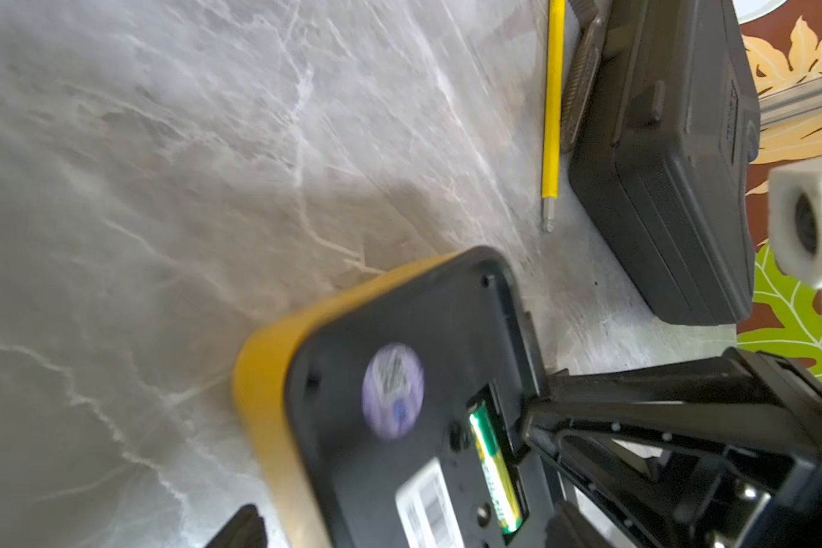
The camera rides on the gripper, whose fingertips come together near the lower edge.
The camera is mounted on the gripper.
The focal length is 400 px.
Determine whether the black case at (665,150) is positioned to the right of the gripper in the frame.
yes
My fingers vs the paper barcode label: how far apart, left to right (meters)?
0.006 right
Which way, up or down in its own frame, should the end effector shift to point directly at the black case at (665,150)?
up
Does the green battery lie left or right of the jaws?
right
